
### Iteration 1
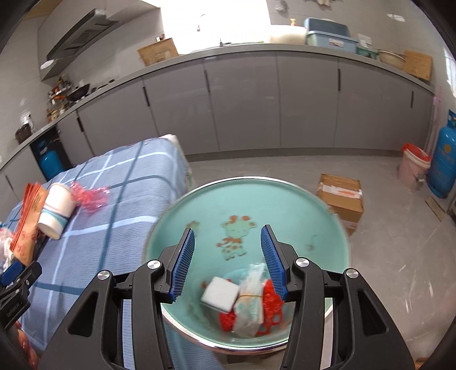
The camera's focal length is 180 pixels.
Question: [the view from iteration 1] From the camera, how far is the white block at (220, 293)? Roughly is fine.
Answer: 11 inches.


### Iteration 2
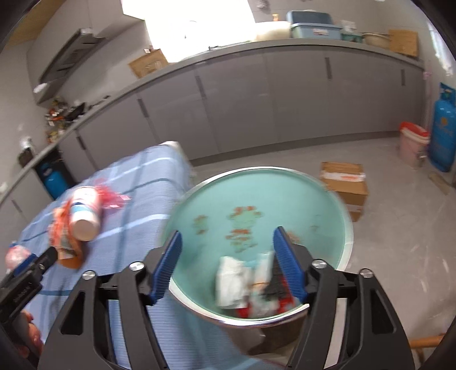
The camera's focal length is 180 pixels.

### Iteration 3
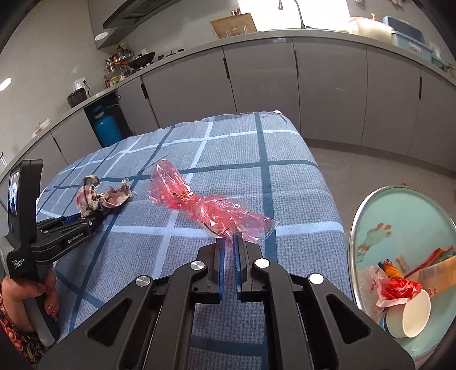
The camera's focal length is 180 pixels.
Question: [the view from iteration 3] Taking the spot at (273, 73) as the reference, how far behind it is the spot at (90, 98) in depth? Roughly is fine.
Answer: 12 inches.

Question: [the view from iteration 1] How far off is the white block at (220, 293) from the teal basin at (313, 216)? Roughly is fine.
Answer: 8 inches.

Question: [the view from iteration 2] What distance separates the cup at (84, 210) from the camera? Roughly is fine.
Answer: 9 inches.

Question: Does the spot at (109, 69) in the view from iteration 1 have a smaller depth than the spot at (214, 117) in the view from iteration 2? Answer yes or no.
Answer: No.

